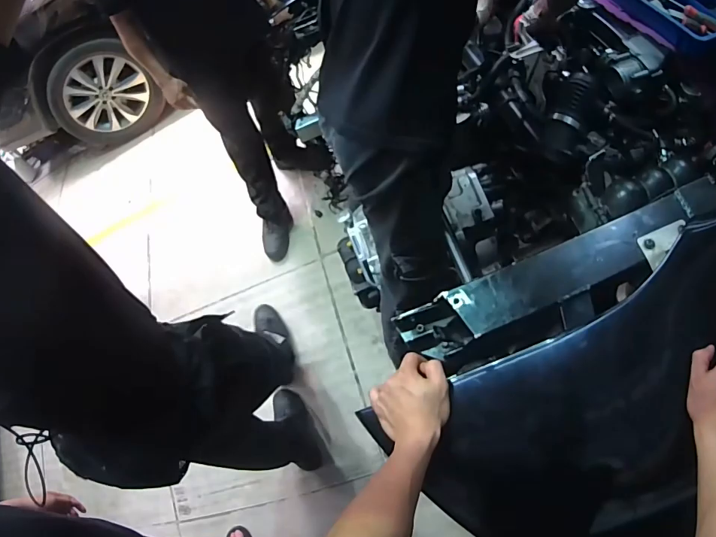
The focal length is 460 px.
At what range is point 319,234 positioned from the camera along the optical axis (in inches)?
70.52

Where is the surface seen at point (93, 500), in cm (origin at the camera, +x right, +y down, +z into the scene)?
(-114.3, 100.8, 156.5)

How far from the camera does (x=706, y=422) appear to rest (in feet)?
1.308

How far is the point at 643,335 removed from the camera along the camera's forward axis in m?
0.538

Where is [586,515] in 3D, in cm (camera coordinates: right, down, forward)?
(36.9, 41.1, 61.0)

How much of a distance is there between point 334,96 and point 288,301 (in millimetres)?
1106

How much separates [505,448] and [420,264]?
42.8 centimetres

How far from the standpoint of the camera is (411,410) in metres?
0.539

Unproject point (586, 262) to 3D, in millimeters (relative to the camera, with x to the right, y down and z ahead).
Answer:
(329, -7, 608)

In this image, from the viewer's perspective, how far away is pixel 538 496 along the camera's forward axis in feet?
1.896

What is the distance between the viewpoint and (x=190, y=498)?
4.760 feet

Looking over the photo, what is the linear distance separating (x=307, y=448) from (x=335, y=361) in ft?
1.045

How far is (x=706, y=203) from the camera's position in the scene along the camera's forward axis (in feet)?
1.871

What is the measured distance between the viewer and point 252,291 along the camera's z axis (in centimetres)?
177.8

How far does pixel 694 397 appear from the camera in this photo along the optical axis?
1.412 feet
